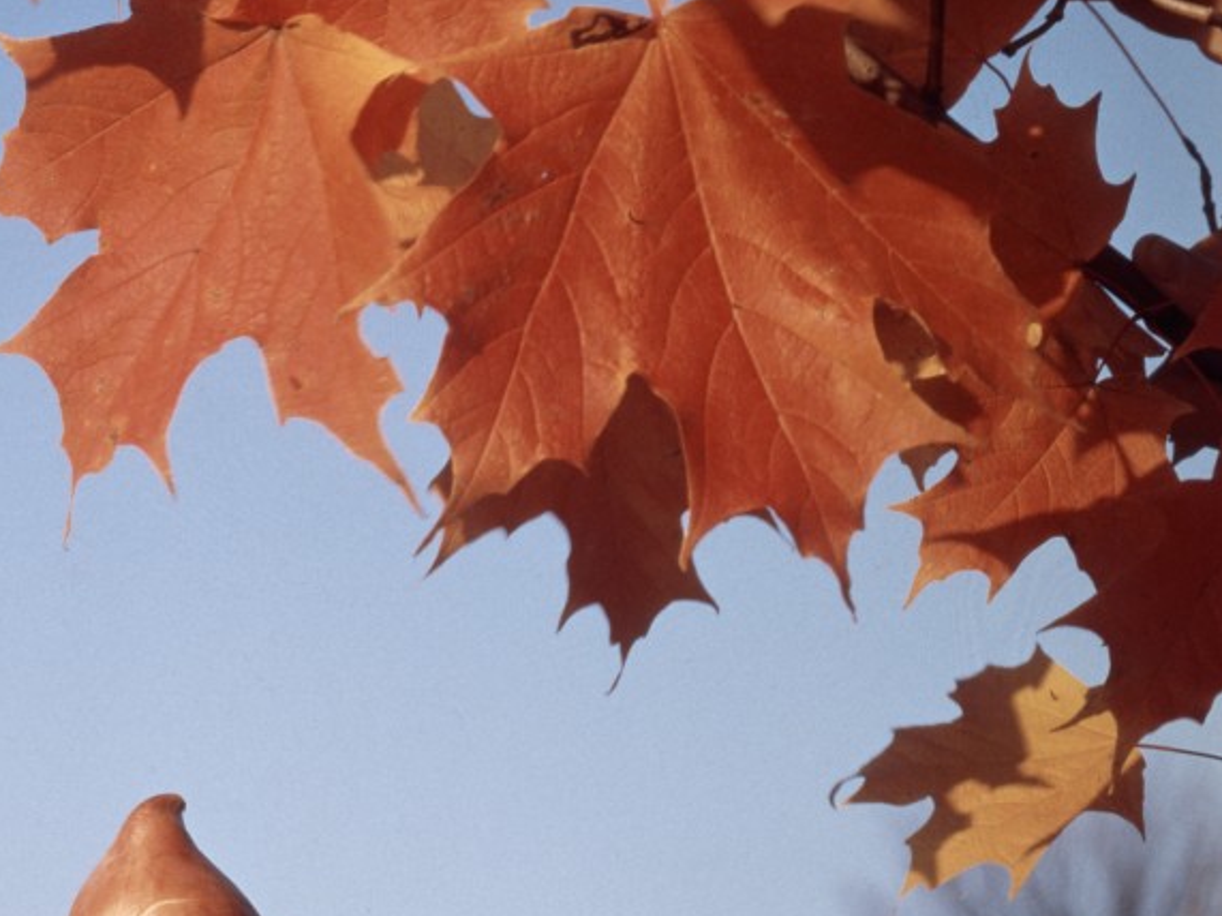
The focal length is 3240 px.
How far is the red maple leaf at column 711, row 268 from where the picture was taken? I need it in cm.
=> 58.3 cm
